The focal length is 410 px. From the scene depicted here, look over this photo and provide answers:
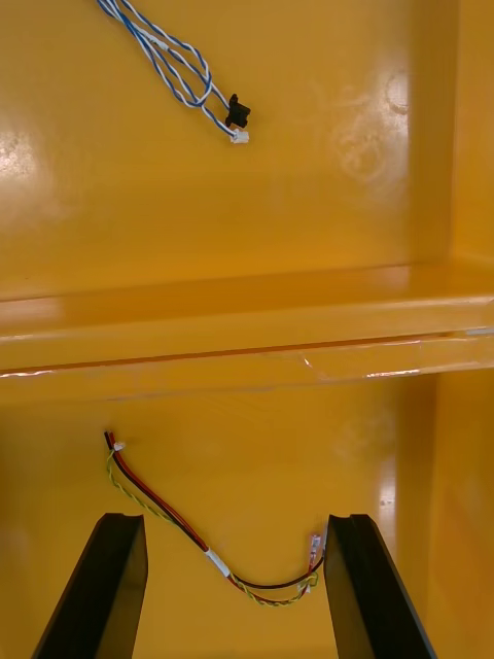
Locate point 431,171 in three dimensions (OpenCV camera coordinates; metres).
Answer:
(0.099, -0.081, 0.206)

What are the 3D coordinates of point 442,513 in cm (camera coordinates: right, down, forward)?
(12.8, 11.5, 25.2)

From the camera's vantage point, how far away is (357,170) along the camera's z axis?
0.205 metres

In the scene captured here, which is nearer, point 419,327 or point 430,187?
point 419,327

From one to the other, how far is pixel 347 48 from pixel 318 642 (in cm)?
36.9

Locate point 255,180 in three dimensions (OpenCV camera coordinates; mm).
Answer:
(9, -76, 206)

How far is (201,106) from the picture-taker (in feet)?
0.631

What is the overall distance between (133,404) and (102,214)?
0.107m

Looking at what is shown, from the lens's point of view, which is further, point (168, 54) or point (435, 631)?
point (435, 631)

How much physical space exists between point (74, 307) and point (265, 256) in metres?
0.100

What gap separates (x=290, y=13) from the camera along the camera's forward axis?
0.187 meters

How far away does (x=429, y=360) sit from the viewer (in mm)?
165

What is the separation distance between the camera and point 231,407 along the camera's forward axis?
23.8 cm

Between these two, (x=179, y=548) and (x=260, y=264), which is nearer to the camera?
(x=260, y=264)

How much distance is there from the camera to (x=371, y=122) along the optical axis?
0.199 metres

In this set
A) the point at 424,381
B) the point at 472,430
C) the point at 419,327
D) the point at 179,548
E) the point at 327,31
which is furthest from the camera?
the point at 179,548

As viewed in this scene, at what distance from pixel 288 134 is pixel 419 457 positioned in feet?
0.662

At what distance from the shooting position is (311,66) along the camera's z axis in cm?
19.3

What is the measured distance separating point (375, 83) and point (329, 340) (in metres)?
0.131

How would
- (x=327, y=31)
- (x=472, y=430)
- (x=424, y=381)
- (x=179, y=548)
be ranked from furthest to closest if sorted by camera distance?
(x=179, y=548) > (x=424, y=381) > (x=472, y=430) > (x=327, y=31)

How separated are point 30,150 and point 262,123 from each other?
0.117 meters

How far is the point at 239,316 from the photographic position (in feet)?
0.525

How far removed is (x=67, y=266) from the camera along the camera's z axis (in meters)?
0.217
